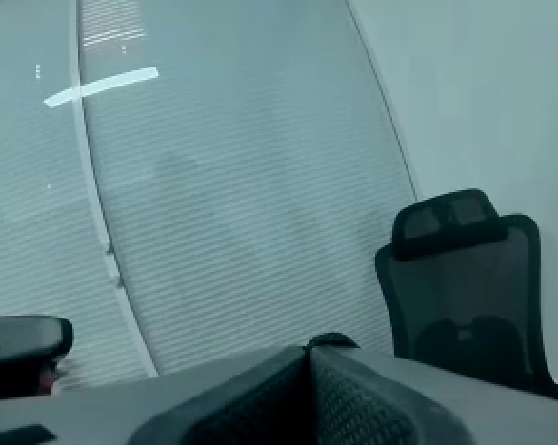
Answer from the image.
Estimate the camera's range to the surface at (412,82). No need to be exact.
Approx. 96 centimeters.
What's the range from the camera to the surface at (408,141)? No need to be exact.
Approx. 105 centimeters.
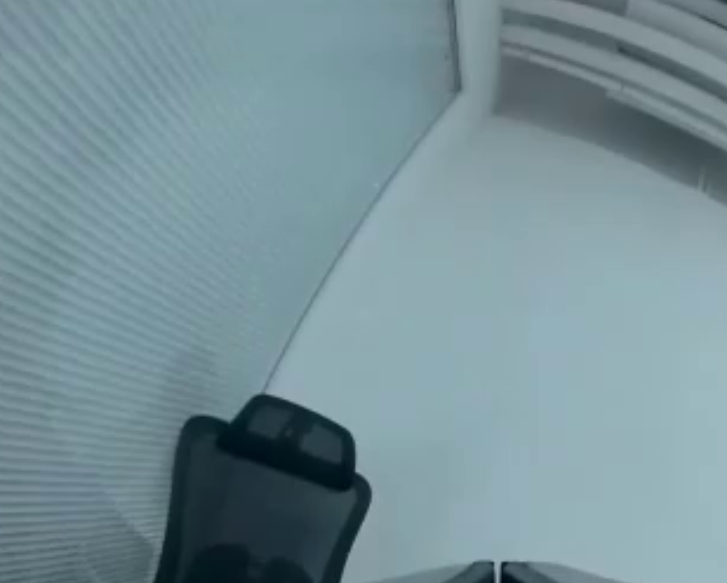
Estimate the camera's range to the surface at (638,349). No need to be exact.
Approx. 99 centimeters.
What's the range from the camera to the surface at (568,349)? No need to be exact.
Approx. 106 centimeters.
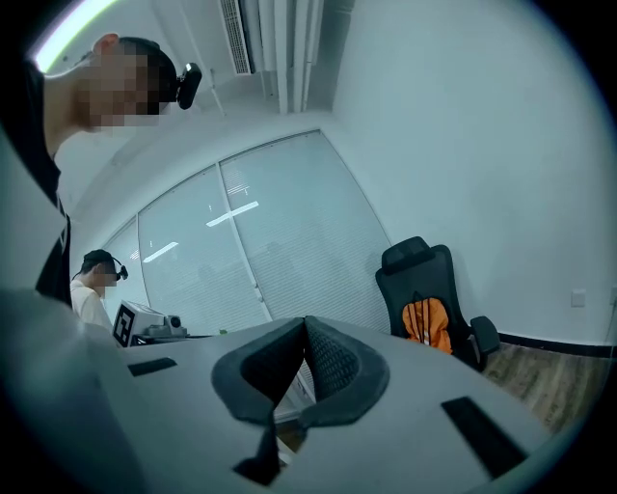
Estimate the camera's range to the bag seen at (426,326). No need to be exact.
Approx. 56 centimeters.
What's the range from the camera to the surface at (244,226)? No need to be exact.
Approx. 109 centimeters.
